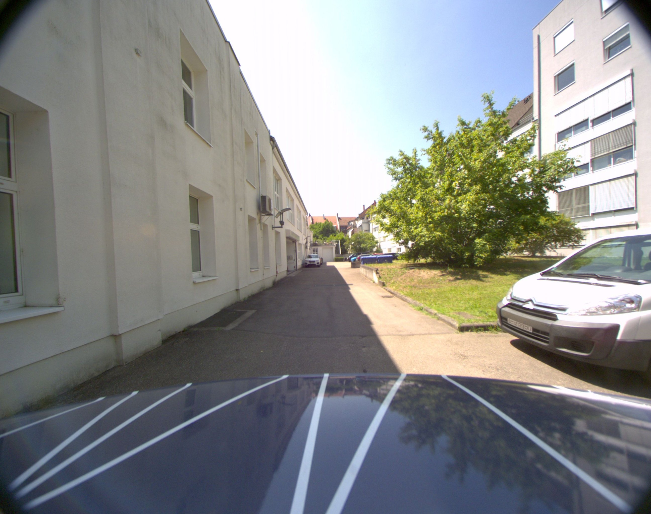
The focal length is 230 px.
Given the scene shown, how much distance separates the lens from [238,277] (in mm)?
7808

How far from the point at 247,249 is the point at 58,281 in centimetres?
634

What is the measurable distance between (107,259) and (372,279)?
1159 cm

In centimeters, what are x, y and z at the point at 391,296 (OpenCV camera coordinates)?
(259, 147, 920)

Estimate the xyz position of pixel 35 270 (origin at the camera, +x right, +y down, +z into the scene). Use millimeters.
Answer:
(-3278, 128, 2573)

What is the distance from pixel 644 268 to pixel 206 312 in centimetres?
881

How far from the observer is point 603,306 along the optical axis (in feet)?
8.83

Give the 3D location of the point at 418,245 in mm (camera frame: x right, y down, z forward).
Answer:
(4644, -716, 11536)

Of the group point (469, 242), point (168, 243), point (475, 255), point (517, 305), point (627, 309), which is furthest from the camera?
point (469, 242)

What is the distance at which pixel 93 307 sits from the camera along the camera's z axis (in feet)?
10.1

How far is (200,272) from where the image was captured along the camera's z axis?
633 cm

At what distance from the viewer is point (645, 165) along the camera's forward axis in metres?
13.5

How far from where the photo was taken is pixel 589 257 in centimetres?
385

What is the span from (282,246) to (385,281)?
8.59 meters

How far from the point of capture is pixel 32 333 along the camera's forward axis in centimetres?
239

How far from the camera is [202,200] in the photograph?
6.21 meters

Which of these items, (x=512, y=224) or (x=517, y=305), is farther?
(x=512, y=224)

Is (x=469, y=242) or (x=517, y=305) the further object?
(x=469, y=242)

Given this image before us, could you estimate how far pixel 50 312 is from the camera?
8.53 ft

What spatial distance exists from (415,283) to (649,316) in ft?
26.0

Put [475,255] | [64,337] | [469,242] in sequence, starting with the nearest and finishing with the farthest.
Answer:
[64,337], [475,255], [469,242]

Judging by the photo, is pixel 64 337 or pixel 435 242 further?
pixel 435 242

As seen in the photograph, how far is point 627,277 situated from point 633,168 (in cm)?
1805
